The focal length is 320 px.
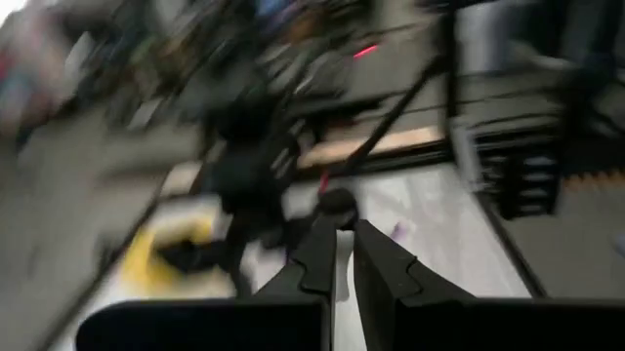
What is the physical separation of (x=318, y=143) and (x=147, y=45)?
377.4cm

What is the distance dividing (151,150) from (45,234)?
1255mm

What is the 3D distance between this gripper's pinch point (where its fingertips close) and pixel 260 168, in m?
0.160

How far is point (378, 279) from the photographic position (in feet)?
0.229

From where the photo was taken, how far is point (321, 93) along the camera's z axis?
0.973 meters

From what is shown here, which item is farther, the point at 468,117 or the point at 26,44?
the point at 26,44

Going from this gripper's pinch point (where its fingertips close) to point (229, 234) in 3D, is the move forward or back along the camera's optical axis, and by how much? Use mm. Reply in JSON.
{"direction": "forward", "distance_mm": 168}

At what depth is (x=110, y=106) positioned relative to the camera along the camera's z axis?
4.084 metres

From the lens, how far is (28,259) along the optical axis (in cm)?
226.4

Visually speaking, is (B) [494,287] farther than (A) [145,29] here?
No

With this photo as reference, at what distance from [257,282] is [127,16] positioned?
421.3 centimetres

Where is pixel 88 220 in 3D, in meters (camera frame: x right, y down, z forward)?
(-1.832, 0.344, 2.527)

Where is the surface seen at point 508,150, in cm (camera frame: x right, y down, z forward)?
(39.6, -5.7, 64.4)

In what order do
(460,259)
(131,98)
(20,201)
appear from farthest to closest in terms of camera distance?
(131,98) → (20,201) → (460,259)

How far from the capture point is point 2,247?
248.3 cm

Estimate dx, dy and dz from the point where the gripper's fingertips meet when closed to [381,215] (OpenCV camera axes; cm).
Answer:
(11.2, 5.1, 47.6)

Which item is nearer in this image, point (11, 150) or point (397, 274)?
point (397, 274)

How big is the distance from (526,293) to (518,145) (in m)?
0.349

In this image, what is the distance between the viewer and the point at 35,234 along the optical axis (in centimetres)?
252.9

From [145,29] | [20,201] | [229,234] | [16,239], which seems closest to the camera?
[229,234]

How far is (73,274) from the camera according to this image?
201.1 centimetres

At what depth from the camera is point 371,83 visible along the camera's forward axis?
1.007 m

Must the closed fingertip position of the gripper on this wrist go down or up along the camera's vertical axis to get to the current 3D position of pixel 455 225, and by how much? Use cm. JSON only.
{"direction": "down", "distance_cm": 6.0}

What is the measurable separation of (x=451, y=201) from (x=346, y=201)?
38.1cm

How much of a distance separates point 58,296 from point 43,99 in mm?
3496

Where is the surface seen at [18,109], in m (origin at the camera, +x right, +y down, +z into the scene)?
(-3.881, -0.898, 4.088)

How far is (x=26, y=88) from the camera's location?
13.165 feet
